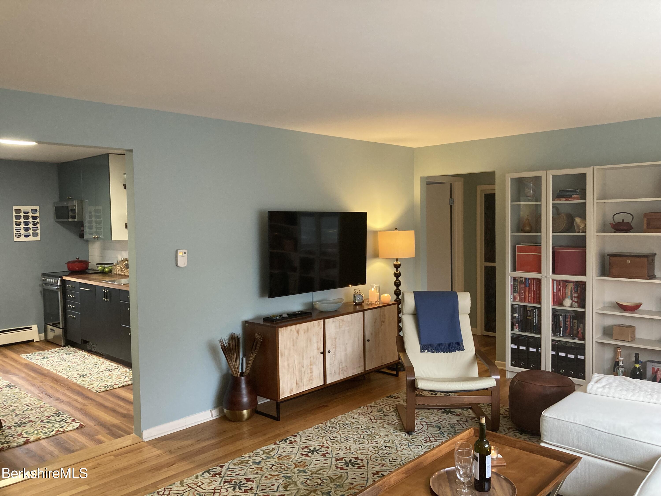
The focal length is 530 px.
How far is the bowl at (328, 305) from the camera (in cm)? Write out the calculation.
Edge pixels: (313, 306), (343, 301)
Actual size ≈ 27.8 cm
Apparent size = √((343 - 313)² + (306 - 301)²) = 30 px
Depth = focal length · actual size / apparent size = 530 · 27.8 / 30 = 491.1 cm
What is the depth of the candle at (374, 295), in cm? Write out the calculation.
Edge pixels: (374, 284), (373, 303)
Actual size ≈ 18.9 cm
Apparent size = √((374 - 373)² + (303 - 284)²) = 19 px
Depth = focal length · actual size / apparent size = 530 · 18.9 / 19 = 527.2 cm
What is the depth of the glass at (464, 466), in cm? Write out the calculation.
Edge pixels: (465, 442), (465, 491)
Actual size ≈ 22.6 cm
Apparent size = 491 - 442 = 49 px
Depth = focal length · actual size / apparent size = 530 · 22.6 / 49 = 244.4 cm
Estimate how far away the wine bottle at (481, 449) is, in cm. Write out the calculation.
Edge pixels: (483, 416), (482, 491)
Actual size ≈ 34.2 cm
Apparent size = √((483 - 482)² + (491 - 416)²) = 75 px
Depth = focal length · actual size / apparent size = 530 · 34.2 / 75 = 241.7 cm
